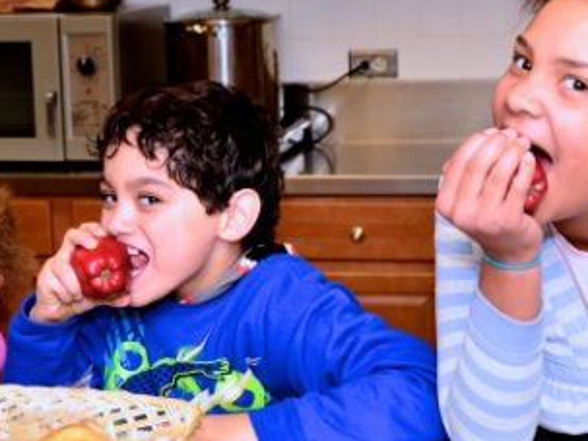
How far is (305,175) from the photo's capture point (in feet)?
10.9

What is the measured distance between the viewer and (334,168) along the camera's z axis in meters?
3.48

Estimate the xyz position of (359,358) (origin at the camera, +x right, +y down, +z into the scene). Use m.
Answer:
(0.06, 0.13, 1.43)

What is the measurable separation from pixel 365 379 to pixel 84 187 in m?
2.09

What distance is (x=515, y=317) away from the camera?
4.22ft

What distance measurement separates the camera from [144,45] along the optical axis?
3.64 metres

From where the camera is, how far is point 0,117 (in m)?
3.57

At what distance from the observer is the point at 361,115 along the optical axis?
3871mm

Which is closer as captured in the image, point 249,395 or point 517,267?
point 517,267

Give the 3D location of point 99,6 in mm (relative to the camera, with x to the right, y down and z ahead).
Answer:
(-461, -507, 3591)

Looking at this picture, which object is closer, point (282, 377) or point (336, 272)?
point (282, 377)

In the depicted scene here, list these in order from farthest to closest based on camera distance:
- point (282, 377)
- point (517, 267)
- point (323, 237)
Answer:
point (323, 237) → point (282, 377) → point (517, 267)

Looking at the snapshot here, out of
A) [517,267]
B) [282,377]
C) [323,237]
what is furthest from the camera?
[323,237]

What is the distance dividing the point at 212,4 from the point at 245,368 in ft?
8.03

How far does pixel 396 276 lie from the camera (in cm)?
330

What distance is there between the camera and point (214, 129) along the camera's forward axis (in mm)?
1561

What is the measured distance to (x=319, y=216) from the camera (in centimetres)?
331

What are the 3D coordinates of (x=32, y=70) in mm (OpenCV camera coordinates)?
(-606, -346, 3499)

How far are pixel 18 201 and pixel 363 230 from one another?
79 centimetres

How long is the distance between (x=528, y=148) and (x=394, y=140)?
103 inches

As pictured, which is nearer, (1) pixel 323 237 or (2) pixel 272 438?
(2) pixel 272 438

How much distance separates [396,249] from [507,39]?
0.80 metres

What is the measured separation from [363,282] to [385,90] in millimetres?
724
